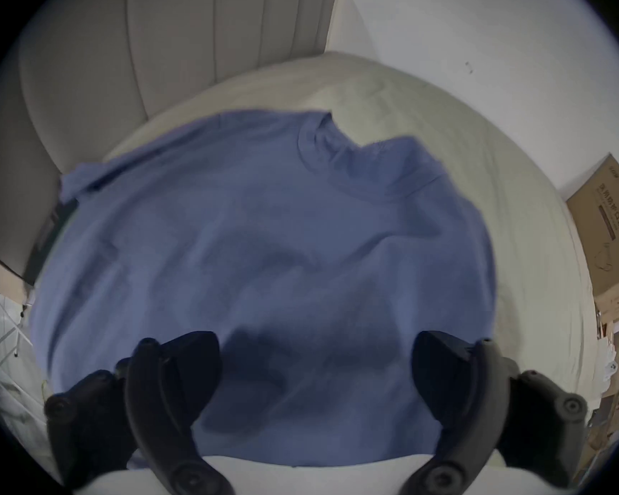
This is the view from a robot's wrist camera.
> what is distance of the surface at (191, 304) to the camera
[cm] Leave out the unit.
12.2
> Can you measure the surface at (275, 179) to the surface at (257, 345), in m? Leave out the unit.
0.145
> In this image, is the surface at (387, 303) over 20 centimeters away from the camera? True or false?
False.
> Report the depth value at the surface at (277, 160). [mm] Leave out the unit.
181
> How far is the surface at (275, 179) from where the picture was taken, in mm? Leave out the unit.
187
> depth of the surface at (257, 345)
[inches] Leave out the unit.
4.8
